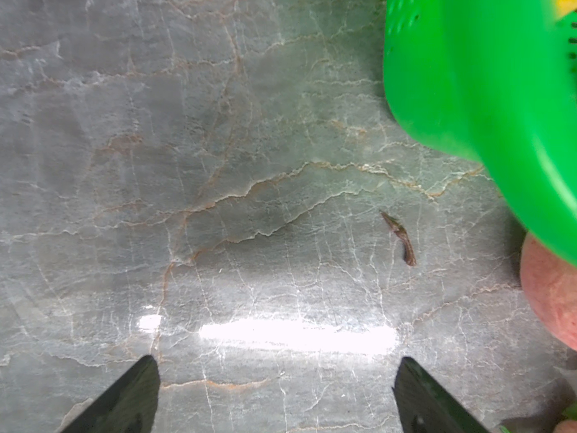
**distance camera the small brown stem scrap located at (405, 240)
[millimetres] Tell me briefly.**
Depth: 149 mm.

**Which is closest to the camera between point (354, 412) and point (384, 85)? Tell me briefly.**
It's point (384, 85).

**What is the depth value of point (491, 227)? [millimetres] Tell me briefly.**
Roughly 162 mm from the viewpoint.

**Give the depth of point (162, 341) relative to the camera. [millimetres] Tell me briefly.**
Estimated at 136 mm.

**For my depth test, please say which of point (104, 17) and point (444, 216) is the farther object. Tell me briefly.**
I'd go with point (444, 216).

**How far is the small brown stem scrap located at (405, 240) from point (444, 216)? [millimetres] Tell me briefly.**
Best guess: 27 mm.

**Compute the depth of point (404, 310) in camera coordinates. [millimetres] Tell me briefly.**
I'd estimate 160 mm.

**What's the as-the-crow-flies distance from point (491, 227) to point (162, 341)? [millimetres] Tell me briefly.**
Around 184 mm.

